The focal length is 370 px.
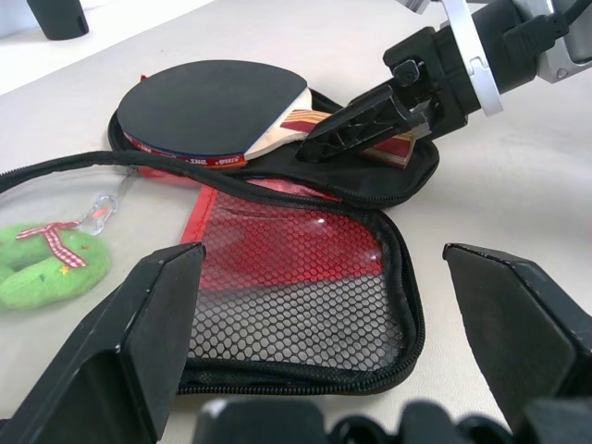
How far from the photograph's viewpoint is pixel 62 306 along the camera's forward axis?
17.1 cm

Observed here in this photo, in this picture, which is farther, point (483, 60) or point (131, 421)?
point (483, 60)

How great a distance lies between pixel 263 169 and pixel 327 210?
0.162 feet

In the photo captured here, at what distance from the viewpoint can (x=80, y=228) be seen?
0.21 m

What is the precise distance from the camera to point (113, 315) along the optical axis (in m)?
0.06

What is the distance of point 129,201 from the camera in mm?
230

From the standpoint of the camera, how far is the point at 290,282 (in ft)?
0.59

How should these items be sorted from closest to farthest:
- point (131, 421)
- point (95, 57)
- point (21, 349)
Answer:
point (131, 421) → point (21, 349) → point (95, 57)

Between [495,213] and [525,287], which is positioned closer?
[525,287]

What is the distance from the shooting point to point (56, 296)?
0.17m

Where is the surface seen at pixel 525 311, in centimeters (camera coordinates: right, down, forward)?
(4.4, 1.7, 6.9)

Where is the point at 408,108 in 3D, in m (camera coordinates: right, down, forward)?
(0.067, -0.068, 0.216)

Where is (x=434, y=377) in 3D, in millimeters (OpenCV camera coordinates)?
(56, 62, 146)

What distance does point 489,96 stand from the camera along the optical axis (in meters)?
0.19

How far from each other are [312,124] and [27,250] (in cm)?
18.5

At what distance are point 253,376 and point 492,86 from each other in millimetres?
180

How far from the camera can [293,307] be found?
16.7 centimetres

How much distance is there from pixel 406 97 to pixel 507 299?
0.17 m

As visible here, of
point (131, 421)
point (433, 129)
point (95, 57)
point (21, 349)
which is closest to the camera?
point (131, 421)

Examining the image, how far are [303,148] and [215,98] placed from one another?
0.316ft

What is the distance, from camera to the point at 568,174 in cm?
25.2

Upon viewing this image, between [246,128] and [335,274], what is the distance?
129mm

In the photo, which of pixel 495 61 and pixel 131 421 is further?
pixel 495 61
